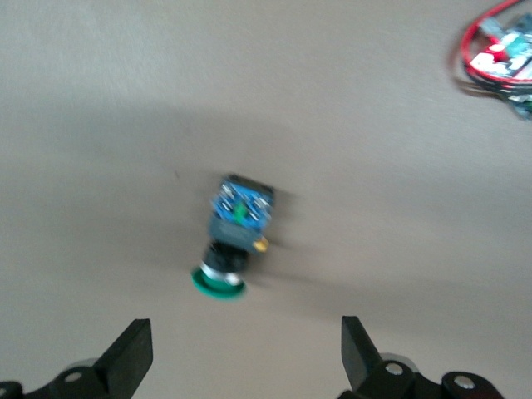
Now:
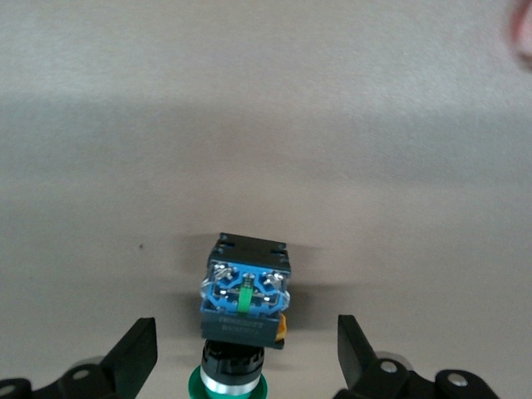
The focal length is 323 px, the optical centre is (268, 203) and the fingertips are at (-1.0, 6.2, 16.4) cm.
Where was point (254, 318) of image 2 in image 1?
[244, 228]
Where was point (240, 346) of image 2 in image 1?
[232, 247]
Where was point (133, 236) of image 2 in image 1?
[171, 165]
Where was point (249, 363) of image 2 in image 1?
[234, 258]
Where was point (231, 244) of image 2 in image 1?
[237, 178]
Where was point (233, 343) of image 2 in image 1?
[228, 244]
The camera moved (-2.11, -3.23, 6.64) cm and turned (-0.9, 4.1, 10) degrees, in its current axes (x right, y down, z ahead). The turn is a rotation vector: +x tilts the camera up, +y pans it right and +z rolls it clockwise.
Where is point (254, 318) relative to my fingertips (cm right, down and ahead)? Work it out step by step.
Match in image 1: (244, 228)
Lens distortion: small
With the camera's turn undone = (244, 228) rotated by (0.9, -4.1, -10) degrees = (225, 229)
Shift in y = 229 − 318 = -89 px
Pixels from centre = 229 − 203 = 26 px
Depth = (focal length × move down − pixels from centre × move ahead) / shift = (323 × (-3.23) − 26 × 6.64) / (-89) = (-1043.29 − 172.64) / (-89) = -1215.93 / (-89) = 13.7 cm
Right of the camera = (x − centre x) × depth / focal length = (254 − 268) × 13.7 / 323 = -0.6 cm
Down from the camera = (y − centre y) × depth / focal length = (318 − 203) × 13.7 / 323 = 4.9 cm
Offset = (right, down, depth) − fingertips = (-0.6, 4.9, 13.7) − (-1.0, 6.2, 16.4) = (0.4, -1.3, -2.7) cm
If I closed now, would that point be between the fingertips? maybe
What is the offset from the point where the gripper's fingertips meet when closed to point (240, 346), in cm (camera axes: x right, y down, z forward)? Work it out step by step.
Match in image 1: (232, 247)
Lens distortion: small
With the camera's turn undone = (232, 247) rotated by (0.9, -4.1, -10) degrees = (216, 250)
Shift in y = 250 − 346 = -96 px
Pixels from centre = 250 − 203 = 47 px
Depth = (focal length × move down − pixels from centre × move ahead) / shift = (323 × (-3.23) − 47 × 6.64) / (-96) = (-1043.29 − 312.08) / (-96) = -1355.37 / (-96) = 14.1 cm
Right of the camera = (x − centre x) × depth / focal length = (240 − 268) × 14.1 / 323 = -1.2 cm
Down from the camera = (y − centre y) × depth / focal length = (346 − 203) × 14.1 / 323 = 6.2 cm
Offset = (right, down, depth) − fingertips = (-1.2, 6.2, 14.1) − (-1.0, 6.2, 16.4) = (-0.2, 0.0, -2.3) cm
If I closed now, would that point be between the fingertips? yes
